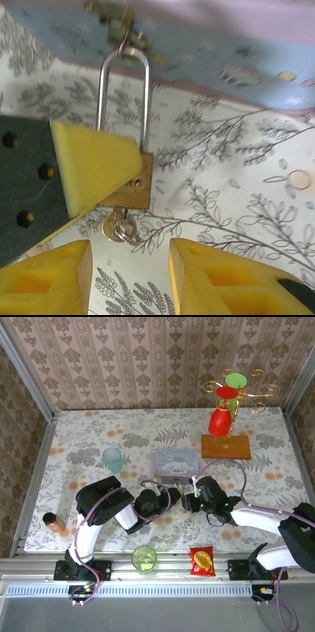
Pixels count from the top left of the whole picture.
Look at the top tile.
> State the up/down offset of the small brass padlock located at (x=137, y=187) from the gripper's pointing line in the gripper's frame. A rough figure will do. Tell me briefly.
9 millimeters up in the wrist view.
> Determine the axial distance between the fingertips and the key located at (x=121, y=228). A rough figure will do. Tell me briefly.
Estimated 38 millimeters.
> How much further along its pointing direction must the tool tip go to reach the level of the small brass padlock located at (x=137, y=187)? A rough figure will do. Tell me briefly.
Something like 29 millimeters.
